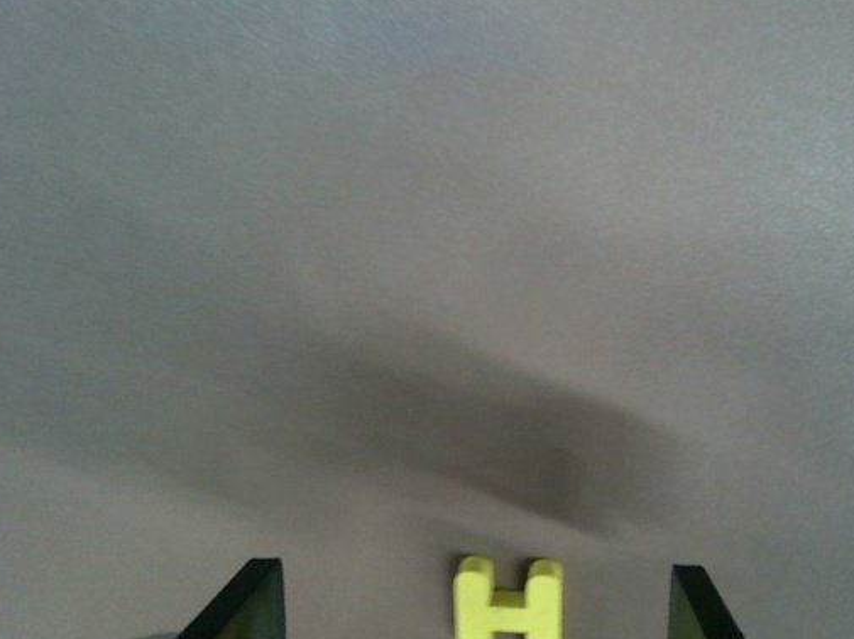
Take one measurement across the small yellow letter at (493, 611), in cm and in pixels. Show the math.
Actual size ≈ 3.0 cm
Edges: (455, 610), (559, 613)
Size in the image = √((559 - 455)² + (613 - 610)²) = 104 px
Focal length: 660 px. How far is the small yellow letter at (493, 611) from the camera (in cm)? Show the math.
Distance = focal length × actual size / size in the image = 660 × 3.0 / 104 = 19.0 cm
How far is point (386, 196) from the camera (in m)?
0.16
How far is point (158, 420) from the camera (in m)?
0.18
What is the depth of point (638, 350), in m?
0.17
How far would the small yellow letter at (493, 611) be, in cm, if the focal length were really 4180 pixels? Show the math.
Distance = focal length × actual size / size in the image = 4180 × 3.0 / 104 = 120.6 cm
